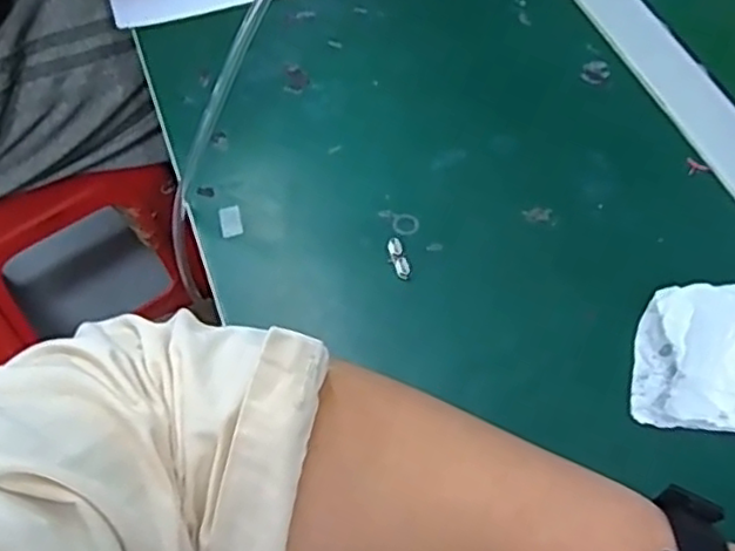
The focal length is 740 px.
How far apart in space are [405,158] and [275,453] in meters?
0.243

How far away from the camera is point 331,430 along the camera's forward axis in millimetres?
275

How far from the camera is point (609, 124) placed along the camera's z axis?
1.508 feet

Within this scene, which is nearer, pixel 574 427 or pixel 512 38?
pixel 574 427

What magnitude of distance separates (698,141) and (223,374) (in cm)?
32.7

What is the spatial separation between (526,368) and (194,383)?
172 mm

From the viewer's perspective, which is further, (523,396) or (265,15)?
(265,15)

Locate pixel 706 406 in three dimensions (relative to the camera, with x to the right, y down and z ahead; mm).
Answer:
(160, 62, 347)

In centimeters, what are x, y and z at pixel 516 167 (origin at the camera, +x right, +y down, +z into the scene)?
(8.8, -6.4, 44.2)

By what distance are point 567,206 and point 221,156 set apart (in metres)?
0.206

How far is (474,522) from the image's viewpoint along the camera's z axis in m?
0.266

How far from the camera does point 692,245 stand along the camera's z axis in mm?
408

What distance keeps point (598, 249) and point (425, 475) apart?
19.5 centimetres

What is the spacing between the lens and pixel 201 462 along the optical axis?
10.49 inches

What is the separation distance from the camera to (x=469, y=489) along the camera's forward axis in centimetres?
26.9

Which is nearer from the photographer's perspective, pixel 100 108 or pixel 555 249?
pixel 555 249

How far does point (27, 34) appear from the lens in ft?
2.142

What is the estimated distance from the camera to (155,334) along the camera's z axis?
0.294m

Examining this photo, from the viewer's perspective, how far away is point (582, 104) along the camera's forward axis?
1.543ft

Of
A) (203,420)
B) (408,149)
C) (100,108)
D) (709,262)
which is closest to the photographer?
(203,420)

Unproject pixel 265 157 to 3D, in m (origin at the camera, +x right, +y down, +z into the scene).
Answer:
(-0.061, -0.071, 0.450)

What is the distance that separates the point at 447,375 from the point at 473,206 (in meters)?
0.109

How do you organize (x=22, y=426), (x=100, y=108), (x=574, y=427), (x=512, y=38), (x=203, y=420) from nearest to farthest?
(x=22, y=426) < (x=203, y=420) < (x=574, y=427) < (x=512, y=38) < (x=100, y=108)
